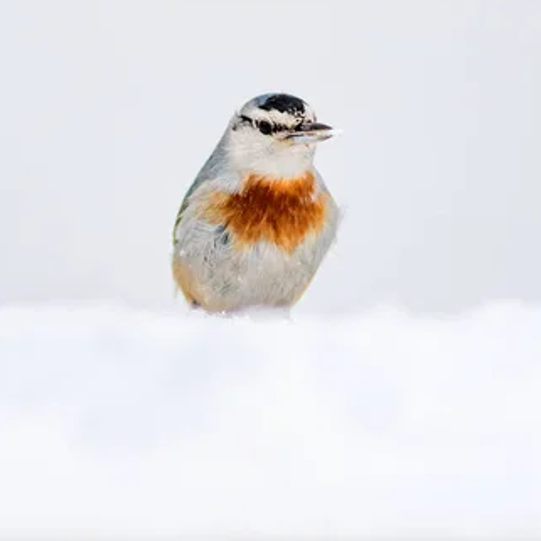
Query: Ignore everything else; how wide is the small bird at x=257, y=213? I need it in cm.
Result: Around 5.4 centimetres across.
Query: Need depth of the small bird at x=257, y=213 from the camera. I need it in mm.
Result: It's roughly 662 millimetres from the lens.
